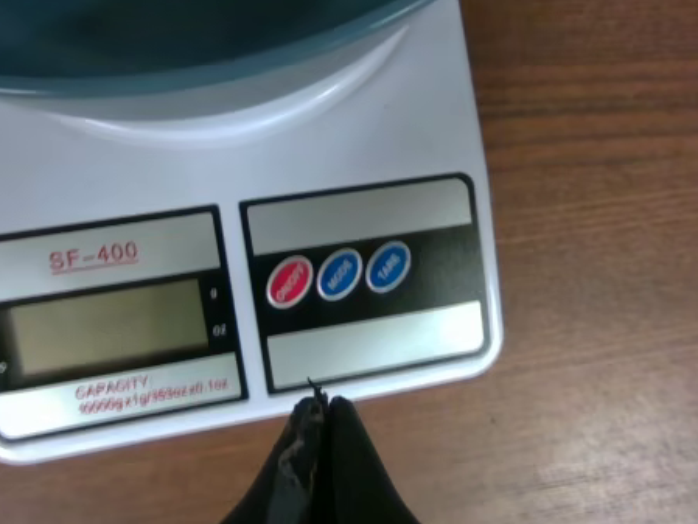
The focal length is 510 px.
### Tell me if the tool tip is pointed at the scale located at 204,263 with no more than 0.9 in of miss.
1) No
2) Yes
1)

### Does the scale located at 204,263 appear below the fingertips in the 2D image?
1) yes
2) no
2)

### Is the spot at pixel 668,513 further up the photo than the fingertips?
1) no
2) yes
1)

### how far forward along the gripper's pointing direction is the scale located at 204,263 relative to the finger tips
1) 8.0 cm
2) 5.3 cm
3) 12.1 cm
2)

